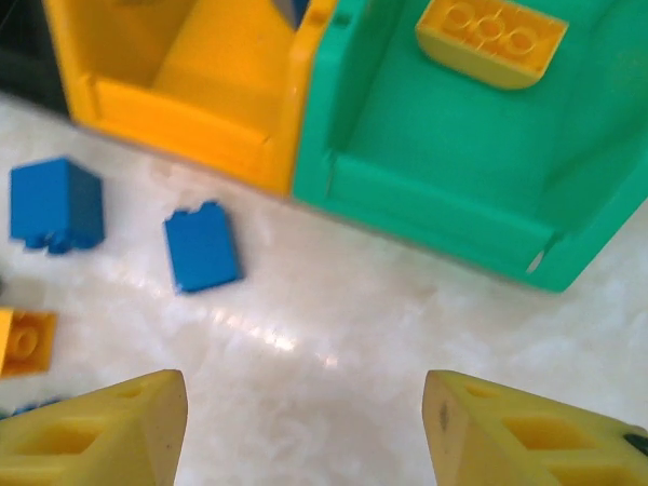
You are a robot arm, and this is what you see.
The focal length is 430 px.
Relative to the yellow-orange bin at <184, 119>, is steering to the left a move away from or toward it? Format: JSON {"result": "toward"}
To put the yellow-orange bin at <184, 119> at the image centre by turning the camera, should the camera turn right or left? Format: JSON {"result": "left"}
